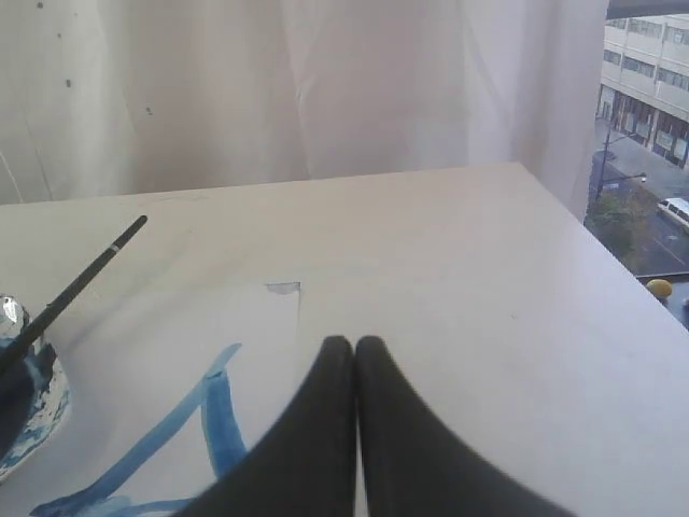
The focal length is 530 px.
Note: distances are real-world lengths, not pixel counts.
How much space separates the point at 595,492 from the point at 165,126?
2.315 feet

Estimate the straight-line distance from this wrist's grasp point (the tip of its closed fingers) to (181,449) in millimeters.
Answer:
269

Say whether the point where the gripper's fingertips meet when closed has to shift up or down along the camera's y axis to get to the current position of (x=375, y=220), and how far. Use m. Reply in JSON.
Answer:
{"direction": "up", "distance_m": 0.052}

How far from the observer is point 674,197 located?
227.0 centimetres

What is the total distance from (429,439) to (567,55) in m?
0.784

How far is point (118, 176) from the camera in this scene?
0.823 meters

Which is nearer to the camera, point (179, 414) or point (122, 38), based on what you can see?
point (179, 414)

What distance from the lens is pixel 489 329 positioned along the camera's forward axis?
1.401 feet

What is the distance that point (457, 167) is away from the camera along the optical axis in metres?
0.745

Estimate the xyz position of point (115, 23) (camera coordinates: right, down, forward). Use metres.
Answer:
(-0.309, -0.289, 0.728)

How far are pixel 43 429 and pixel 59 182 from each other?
1.935 ft

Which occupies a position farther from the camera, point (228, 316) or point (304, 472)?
point (228, 316)

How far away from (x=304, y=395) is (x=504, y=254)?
1.529ft

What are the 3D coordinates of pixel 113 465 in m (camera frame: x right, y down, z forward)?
(-0.145, 0.145, 0.337)

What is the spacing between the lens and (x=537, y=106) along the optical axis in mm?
776

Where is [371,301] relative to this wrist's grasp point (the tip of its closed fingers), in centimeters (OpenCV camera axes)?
(2.4, 2.5, 35.3)

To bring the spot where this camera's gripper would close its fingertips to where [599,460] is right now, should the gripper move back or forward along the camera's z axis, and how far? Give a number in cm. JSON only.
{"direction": "forward", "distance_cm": 19.3}

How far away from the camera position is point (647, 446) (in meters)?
0.320

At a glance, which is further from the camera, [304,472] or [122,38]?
[122,38]

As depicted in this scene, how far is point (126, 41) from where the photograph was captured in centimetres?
73.8

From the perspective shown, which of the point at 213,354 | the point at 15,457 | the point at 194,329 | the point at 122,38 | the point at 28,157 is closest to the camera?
the point at 15,457

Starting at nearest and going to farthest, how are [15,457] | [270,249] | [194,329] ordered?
[15,457] → [194,329] → [270,249]

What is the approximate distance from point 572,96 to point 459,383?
55.6 centimetres

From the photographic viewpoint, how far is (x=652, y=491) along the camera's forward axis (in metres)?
0.293

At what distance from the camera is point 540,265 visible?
505 mm

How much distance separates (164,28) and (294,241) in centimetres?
37.5

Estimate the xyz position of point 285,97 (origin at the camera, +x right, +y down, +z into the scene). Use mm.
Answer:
(-84, -201, 772)
